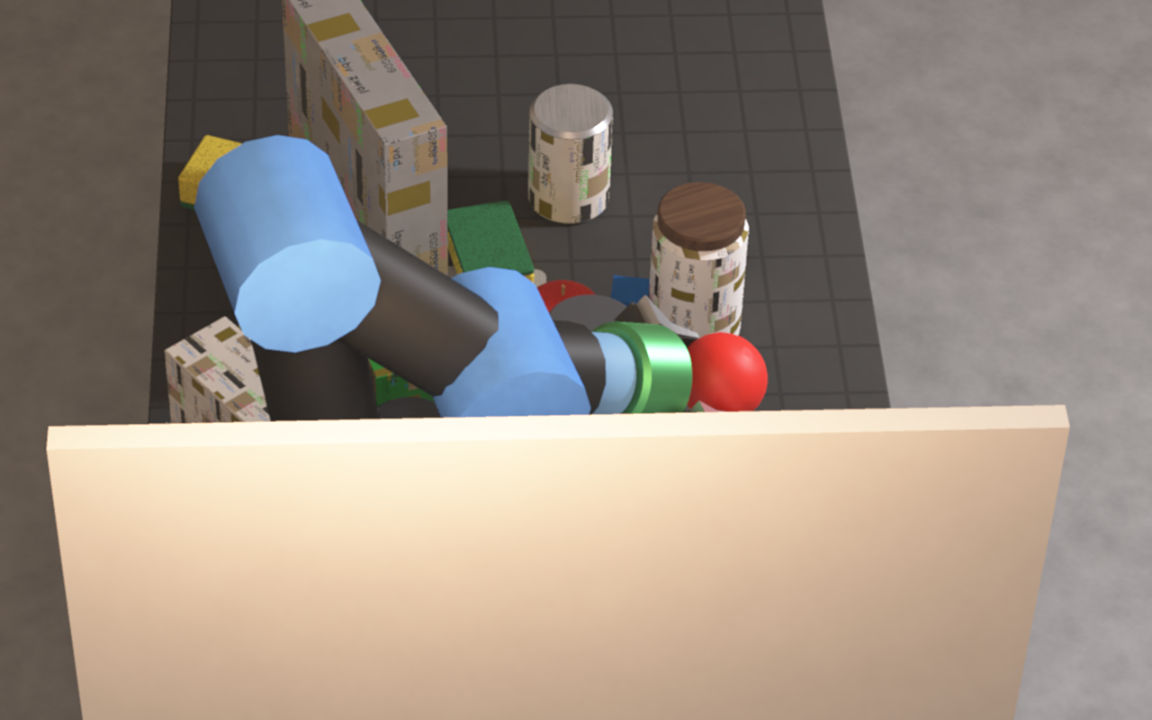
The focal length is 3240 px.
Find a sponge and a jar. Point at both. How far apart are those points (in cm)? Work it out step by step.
Sponge: at (487, 239), depth ≈ 288.7 cm
Jar: at (699, 257), depth ≈ 274.0 cm
Gap in the image plane ≈ 18.5 cm
Depth gap = 288.7 - 274.0 = 14.7 cm
Total distance = √(gap in the image plane² + depth gap²) = √(18.5² + 14.7²) = 23.6 cm
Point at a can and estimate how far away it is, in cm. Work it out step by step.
Position in the image: (570, 153)
Edges: (569, 223), (571, 85)
Span in pixels = √((571 - 569)² + (223 - 85)²) = 138 px
True span ≈ 12.6 cm
Depth = focal length × true span / span in pixels = 3240 × 12.6 / 138 = 295.8 cm
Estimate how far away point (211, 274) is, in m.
2.888
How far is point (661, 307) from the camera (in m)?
2.798
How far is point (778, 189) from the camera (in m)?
2.986
